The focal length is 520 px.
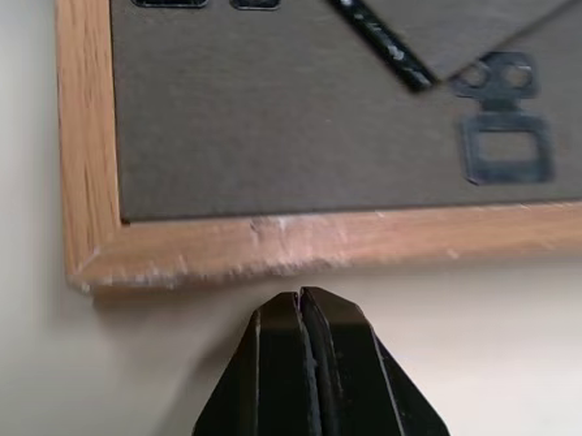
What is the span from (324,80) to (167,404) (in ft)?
0.225

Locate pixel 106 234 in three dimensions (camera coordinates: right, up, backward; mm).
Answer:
(-29, -3, -79)

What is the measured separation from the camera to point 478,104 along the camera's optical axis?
0.107 m

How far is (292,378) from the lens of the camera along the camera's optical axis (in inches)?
2.59

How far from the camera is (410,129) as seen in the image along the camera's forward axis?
103mm

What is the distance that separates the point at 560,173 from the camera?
0.108m

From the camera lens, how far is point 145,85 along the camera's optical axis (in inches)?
3.50

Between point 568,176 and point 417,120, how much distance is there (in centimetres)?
3.4

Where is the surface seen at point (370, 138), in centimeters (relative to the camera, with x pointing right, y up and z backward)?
(1.5, 1.5, -10.0)

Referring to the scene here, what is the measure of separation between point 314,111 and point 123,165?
0.121 feet

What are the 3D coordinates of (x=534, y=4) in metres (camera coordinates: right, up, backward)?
(0.051, 0.044, -0.112)

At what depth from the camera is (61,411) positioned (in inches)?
3.54

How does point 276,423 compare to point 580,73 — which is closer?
point 276,423

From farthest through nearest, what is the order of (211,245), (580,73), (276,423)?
(580,73) → (211,245) → (276,423)

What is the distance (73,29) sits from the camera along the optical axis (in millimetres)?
86

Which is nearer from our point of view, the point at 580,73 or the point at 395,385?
the point at 395,385

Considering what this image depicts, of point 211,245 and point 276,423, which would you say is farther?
point 211,245

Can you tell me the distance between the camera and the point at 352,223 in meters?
0.091

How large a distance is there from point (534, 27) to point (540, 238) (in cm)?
4.6

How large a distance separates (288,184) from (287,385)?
3.9cm

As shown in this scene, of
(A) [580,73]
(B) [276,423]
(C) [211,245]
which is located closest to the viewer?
(B) [276,423]

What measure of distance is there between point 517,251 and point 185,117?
0.219 ft

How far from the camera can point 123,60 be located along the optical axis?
8.9 centimetres
